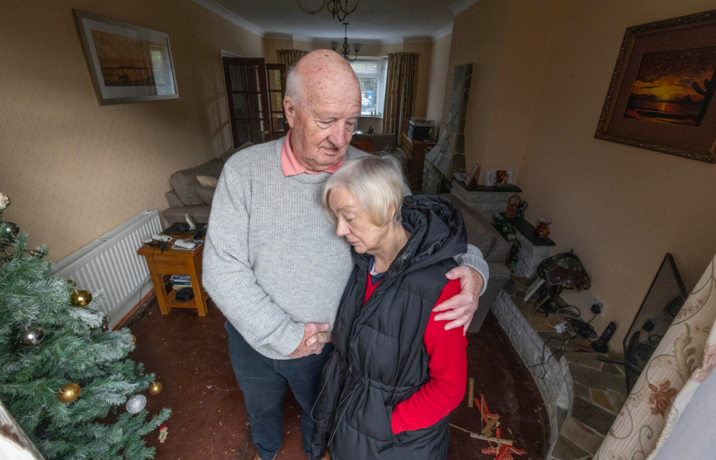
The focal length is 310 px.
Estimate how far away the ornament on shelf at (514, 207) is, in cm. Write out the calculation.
Endpoints: (517, 193), (508, 218)
Physical size: about 24.7 cm
Size in pixels = sqrt((517 - 508)^2 + (218 - 193)^2) = 27 px
Depth = focal length * physical size / size in pixels = 310 * 24.7 / 27 = 283.6 cm
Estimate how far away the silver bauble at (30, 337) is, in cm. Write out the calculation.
Endpoints: (17, 336), (43, 336)
Physical size: about 7.8 cm
Size in pixels = 43 - 17 = 26 px
Depth = focal length * physical size / size in pixels = 310 * 7.8 / 26 = 93.0 cm
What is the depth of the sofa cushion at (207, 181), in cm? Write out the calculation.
Endpoints: (196, 177), (218, 181)
Physical size: about 21.6 cm
Size in pixels = sqrt((218 - 196)^2 + (181 - 177)^2) = 22 px
Depth = focal length * physical size / size in pixels = 310 * 21.6 / 22 = 304.4 cm
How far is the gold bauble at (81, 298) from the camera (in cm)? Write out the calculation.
Endpoints: (69, 298), (92, 298)
Physical size: about 8.3 cm
Size in pixels = 92 - 69 = 23 px
Depth = focal length * physical size / size in pixels = 310 * 8.3 / 23 = 111.9 cm
